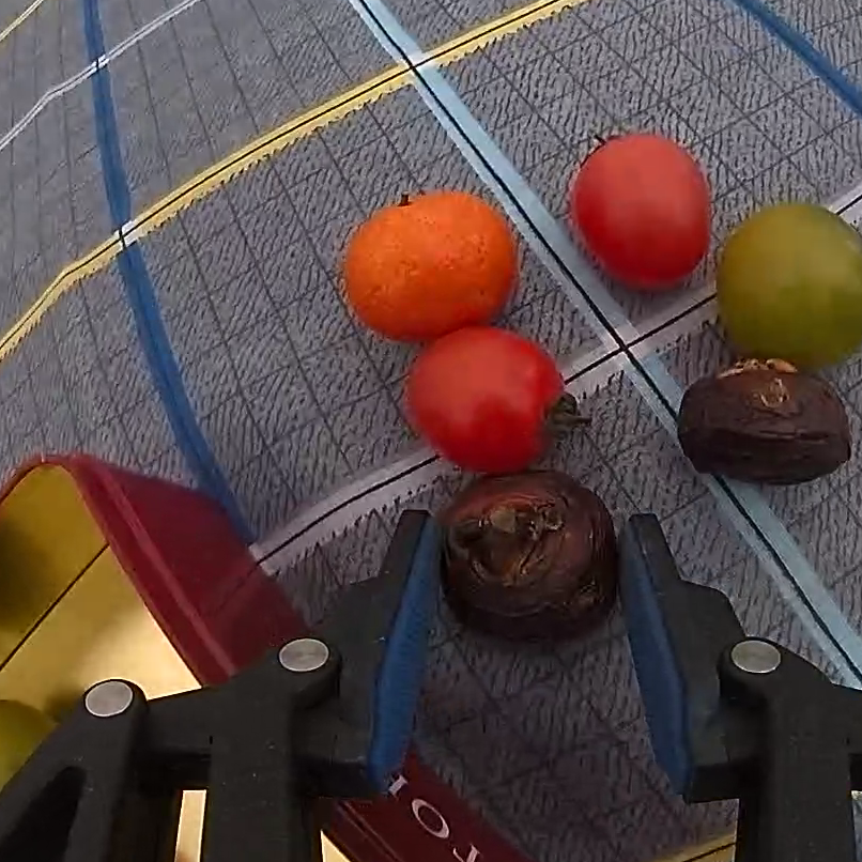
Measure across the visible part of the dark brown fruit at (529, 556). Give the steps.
Physical size ≈ 3.2 cm
Endpoints: (524, 471), (534, 640)
Apparent size = √((534 - 524)² + (640 - 471)²) = 169 px
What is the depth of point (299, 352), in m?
0.16
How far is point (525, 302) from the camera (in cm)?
15.5
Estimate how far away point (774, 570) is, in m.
0.13
